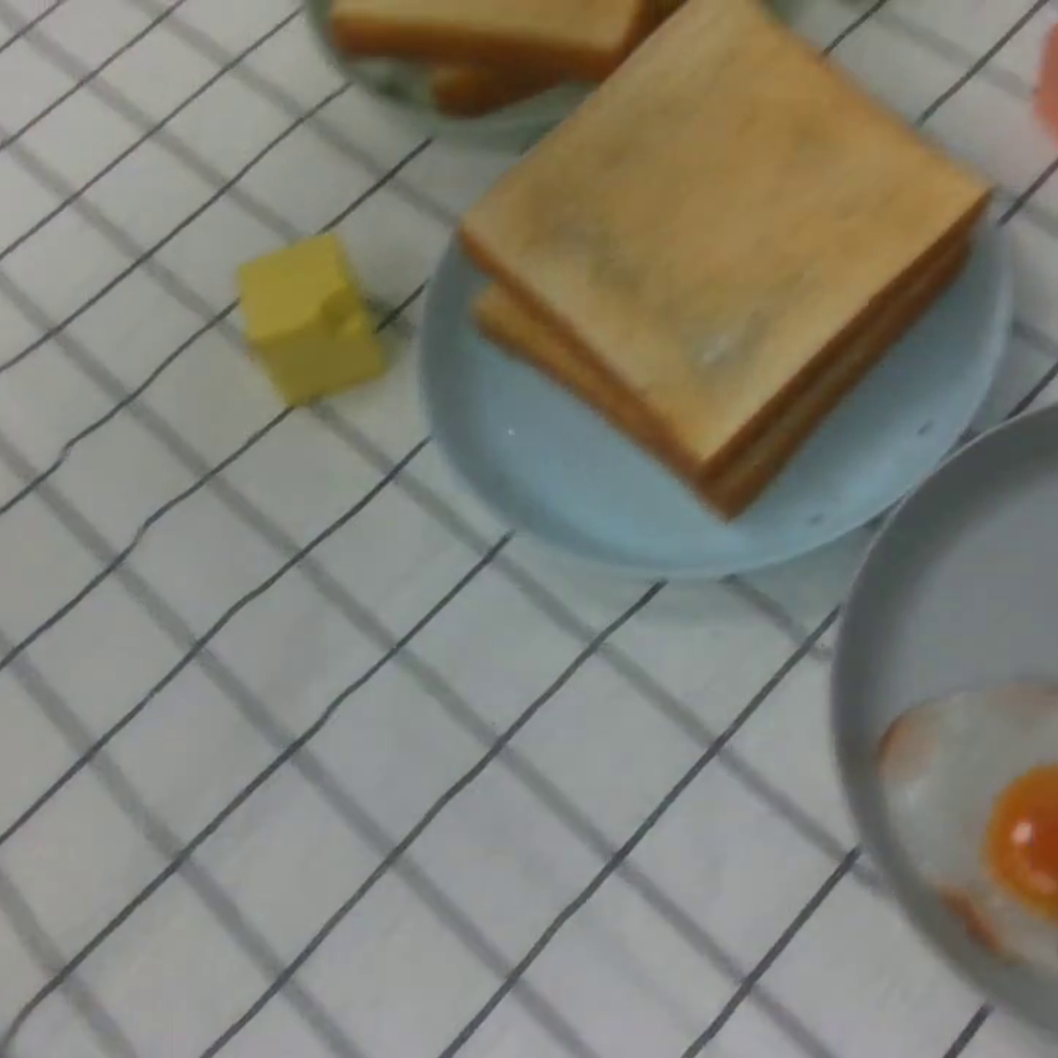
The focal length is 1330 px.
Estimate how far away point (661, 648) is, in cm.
38.8
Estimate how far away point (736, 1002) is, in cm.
33.7
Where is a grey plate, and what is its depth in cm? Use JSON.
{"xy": [985, 604], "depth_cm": 37.9}
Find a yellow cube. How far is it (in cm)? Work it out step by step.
Pixel: (312, 340)
Opposite edges: (277, 252), (333, 391)
Span in the image = sqrt((333 - 277)^2 + (391 - 252)^2) = 150 px
True span ≈ 4.8 cm
Distance = focal length * true span / span in the image = 1330 * 4.8 / 150 = 42.6 cm
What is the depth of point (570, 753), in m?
0.377
